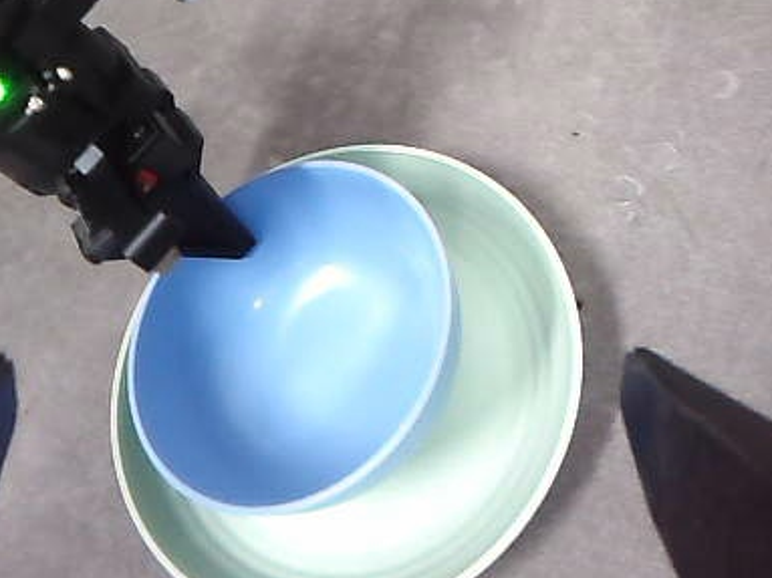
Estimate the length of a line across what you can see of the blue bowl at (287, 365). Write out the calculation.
True size ≈ 13.3 cm
Edge pixels: (172, 482), (424, 211)
Size in the image = √((424 − 172)² + (482 − 211)²) = 370 px
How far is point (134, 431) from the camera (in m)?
0.380
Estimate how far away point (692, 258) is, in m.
0.358
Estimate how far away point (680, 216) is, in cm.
36.8
